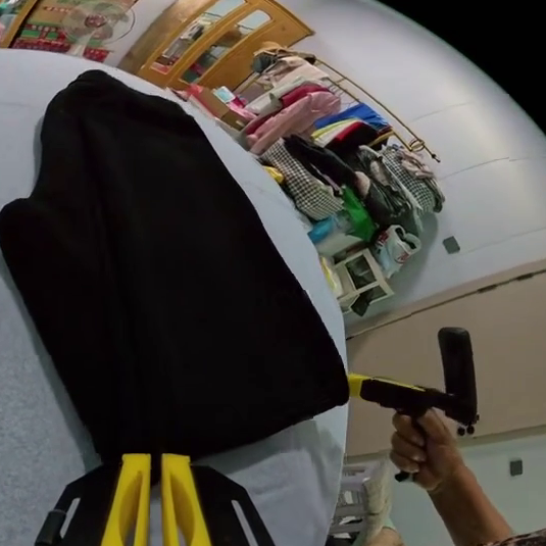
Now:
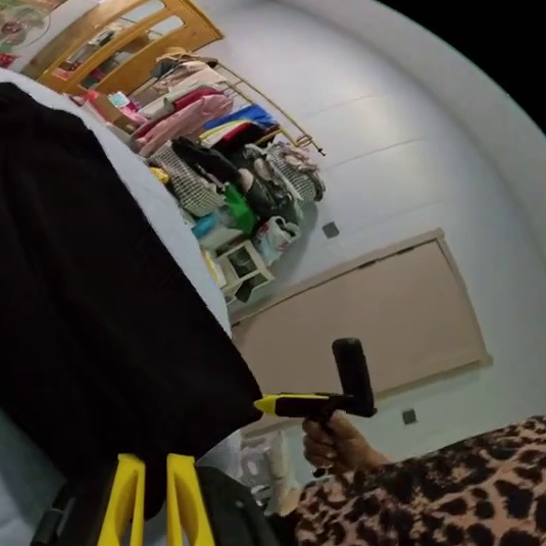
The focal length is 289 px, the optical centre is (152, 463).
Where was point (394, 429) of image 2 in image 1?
[500, 474]
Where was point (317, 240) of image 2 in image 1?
[438, 255]
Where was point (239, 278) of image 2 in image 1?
[356, 289]
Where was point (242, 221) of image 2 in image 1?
[361, 228]
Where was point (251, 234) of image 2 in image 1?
[370, 242]
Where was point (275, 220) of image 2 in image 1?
[394, 230]
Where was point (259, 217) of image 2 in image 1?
[378, 225]
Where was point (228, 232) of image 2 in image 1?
[346, 238]
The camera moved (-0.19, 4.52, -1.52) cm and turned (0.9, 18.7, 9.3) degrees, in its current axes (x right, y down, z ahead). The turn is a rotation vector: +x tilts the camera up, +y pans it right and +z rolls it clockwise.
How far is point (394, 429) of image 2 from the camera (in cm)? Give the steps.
Same point in image 1: (500, 474)
Lens distortion: too large to triangulate
Estimated depth ~ 178.8 cm
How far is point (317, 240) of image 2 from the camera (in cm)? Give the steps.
Same point in image 1: (438, 255)
Lens distortion: too large to triangulate
Estimated depth ~ 149.9 cm
